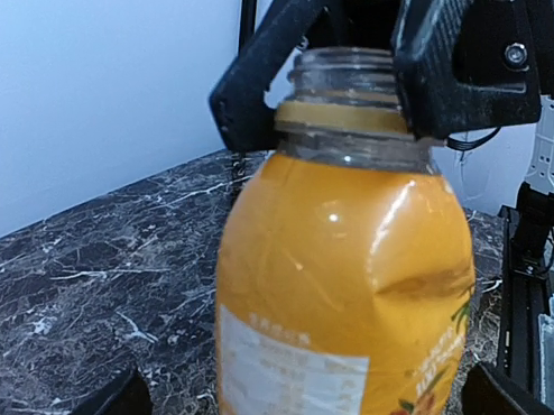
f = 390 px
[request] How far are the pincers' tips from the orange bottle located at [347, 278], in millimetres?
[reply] 48 millimetres
